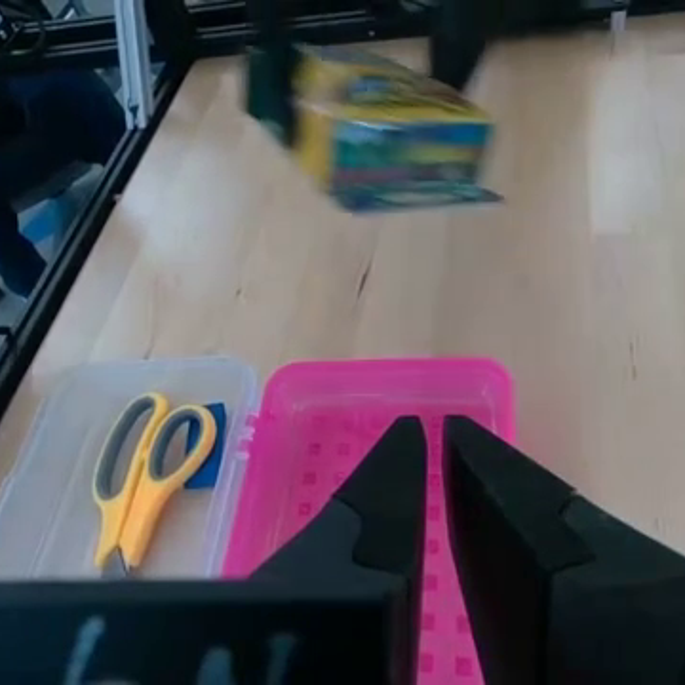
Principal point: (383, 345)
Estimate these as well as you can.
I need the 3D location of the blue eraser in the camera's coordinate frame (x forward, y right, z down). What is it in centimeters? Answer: [34.8, -10.0, 7.8]
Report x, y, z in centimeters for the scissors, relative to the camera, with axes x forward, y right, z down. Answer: [33.5, -13.6, 9.1]
